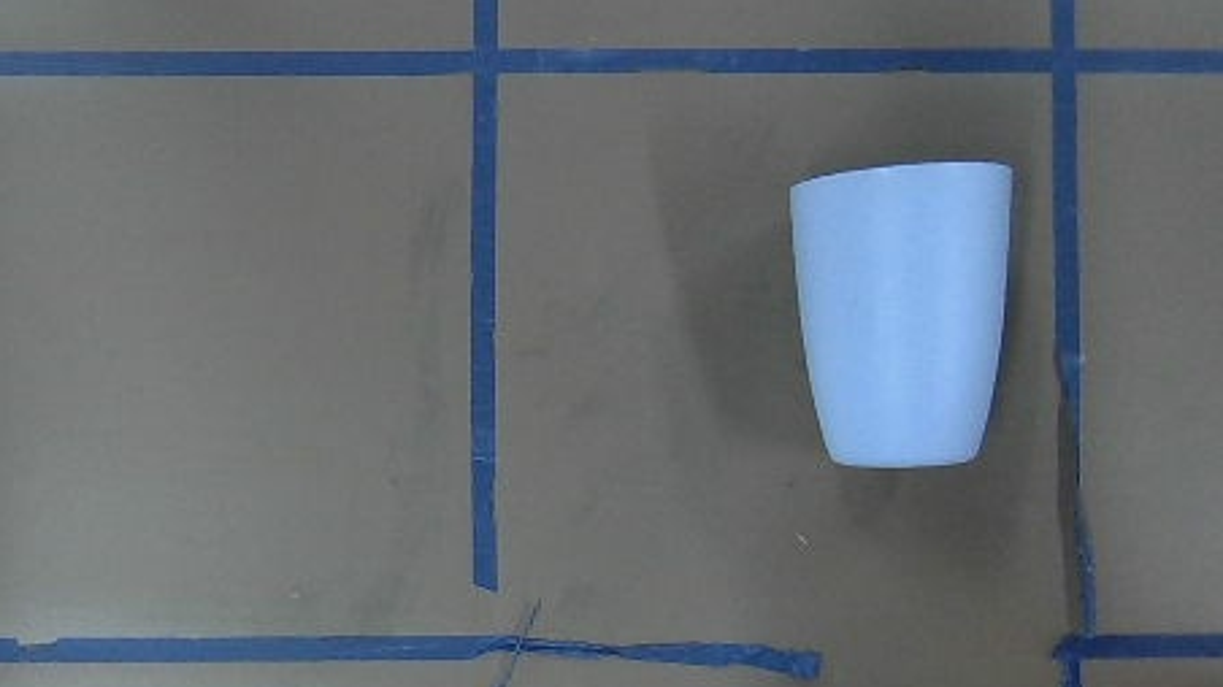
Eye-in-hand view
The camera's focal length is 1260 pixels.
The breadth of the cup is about 0.073 m.
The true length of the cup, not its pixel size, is 0.109 m.
